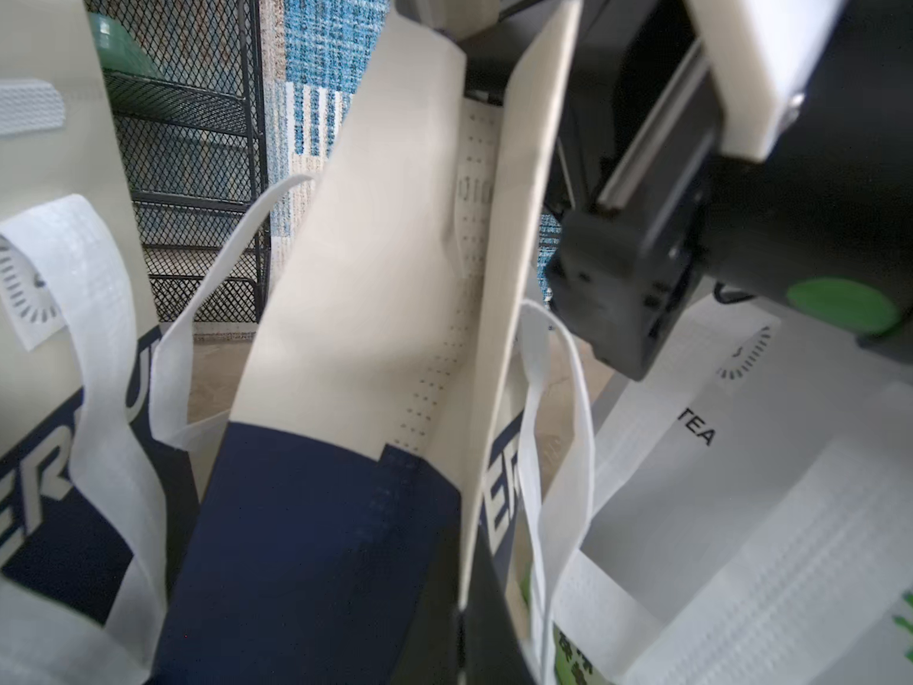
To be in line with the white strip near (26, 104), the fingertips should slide 95 mm to the left.
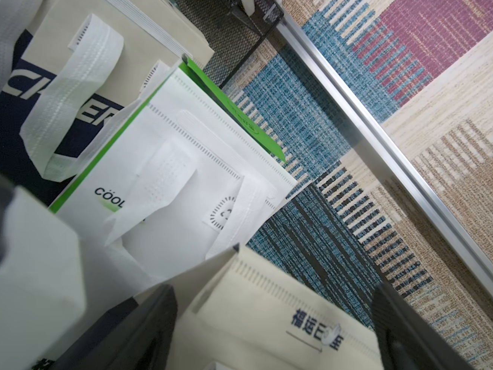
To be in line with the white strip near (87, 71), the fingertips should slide 135 mm to the left.
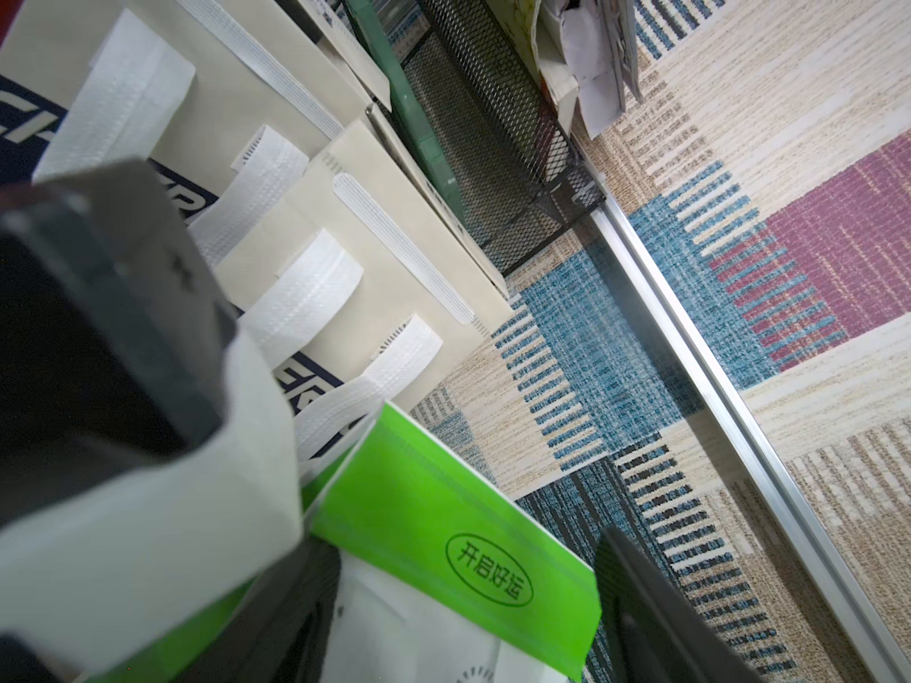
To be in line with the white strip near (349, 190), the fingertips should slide 51 mm to the left.
